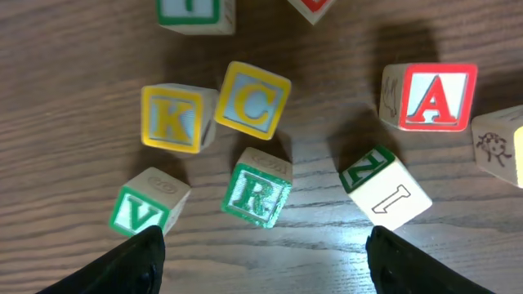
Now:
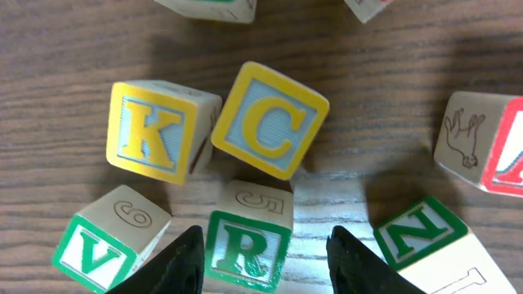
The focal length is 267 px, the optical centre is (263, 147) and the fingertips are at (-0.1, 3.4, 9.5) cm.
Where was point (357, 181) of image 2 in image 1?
[326, 142]
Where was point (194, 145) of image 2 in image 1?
[203, 124]
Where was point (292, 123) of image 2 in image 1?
[268, 99]
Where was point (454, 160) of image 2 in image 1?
[387, 114]
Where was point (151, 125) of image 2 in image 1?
[172, 113]
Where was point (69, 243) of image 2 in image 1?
[120, 208]
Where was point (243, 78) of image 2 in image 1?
[230, 74]
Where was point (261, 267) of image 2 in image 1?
[264, 209]
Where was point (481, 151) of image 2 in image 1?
[397, 104]
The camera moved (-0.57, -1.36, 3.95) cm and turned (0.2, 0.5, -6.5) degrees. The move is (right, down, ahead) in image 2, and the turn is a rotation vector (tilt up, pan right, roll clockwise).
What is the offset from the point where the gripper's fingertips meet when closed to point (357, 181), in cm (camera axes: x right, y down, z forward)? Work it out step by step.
Same point in image 1: (326, 142)
Lens distortion: small
Without the rotation = (326, 142) rotated by (-0.2, -0.5, 6.5) degrees = (324, 150)
Disparity in x = 324 - 357 = -33 px
Pixels from centre = 324 - 263 = 61 px
Depth = (focal length * move right - pixels from centre * move ahead) / disparity = (267 * (-0.57) - 61 * 3.95) / (-33) = (-152.19 - 240.95) / (-33) = -393.14 / (-33) = 11.9 cm
Right of the camera = (x - centre x) * depth / focal length = (357 - 263) * 11.9 / 267 = 4.2 cm
Down from the camera = (y - centre y) * depth / focal length = (181 - 147) * 11.9 / 267 = 1.5 cm
Offset = (right, down, depth) - fingertips = (4.2, 1.5, 11.9) - (-0.1, 3.4, 9.5) = (4.3, -1.9, 2.4) cm
Between the fingers? no
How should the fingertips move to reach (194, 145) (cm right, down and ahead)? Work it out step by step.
Same point in image 1: (203, 124)
Lens distortion: small
Without the rotation = (203, 124) rotated by (-0.2, -0.5, 6.5) degrees = (204, 118)
Disparity in y = 118 - 145 = -27 px
Pixels from centre = 118 - 147 = -29 px
Depth = (focal length * move down - pixels from centre * move ahead) / disparity = (267 * (-1.36) - (-29) * 3.95) / (-27) = (-363.12 - (-114.55)) / (-27) = -248.57 / (-27) = 9.2 cm
Right of the camera = (x - centre x) * depth / focal length = (194 - 263) * 9.2 / 267 = -2.4 cm
Down from the camera = (y - centre y) * depth / focal length = (145 - 147) * 9.2 / 267 = -0.1 cm
Offset = (right, down, depth) - fingertips = (-2.4, -0.1, 9.2) - (-0.1, 3.4, 9.5) = (-2.3, -3.5, -0.3) cm
Between the fingers? no
